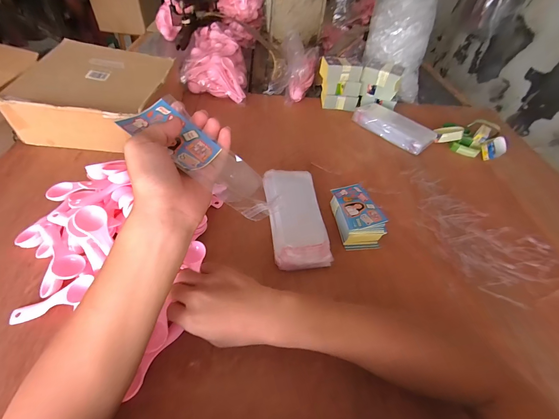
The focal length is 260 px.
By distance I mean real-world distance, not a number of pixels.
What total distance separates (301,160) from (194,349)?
41.1 centimetres

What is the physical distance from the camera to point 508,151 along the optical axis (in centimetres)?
65.3

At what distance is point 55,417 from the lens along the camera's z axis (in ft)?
0.615

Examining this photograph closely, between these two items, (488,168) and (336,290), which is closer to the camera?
(336,290)

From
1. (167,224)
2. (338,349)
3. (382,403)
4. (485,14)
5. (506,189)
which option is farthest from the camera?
(485,14)

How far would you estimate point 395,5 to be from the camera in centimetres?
63.0

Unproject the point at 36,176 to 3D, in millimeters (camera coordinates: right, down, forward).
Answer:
(-450, -62, 489)

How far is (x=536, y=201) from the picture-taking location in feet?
1.845

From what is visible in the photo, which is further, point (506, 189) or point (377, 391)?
point (506, 189)

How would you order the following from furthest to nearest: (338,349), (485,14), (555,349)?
1. (485,14)
2. (555,349)
3. (338,349)

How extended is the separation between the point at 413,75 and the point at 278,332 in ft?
2.675

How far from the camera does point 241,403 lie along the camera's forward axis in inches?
11.43

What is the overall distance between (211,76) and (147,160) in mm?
588

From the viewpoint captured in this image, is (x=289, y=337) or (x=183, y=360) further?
(x=183, y=360)

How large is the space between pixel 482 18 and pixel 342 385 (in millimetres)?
2060

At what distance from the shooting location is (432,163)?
0.647 m

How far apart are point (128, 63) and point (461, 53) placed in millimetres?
2083

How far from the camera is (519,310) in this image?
398 millimetres

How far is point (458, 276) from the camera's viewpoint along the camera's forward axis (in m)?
0.420

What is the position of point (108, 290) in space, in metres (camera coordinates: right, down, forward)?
(-0.139, 0.066, 0.213)

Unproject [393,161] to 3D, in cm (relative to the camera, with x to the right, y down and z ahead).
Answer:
(26.7, -11.3, 61.7)

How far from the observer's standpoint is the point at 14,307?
337mm

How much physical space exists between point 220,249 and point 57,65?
1.789 feet
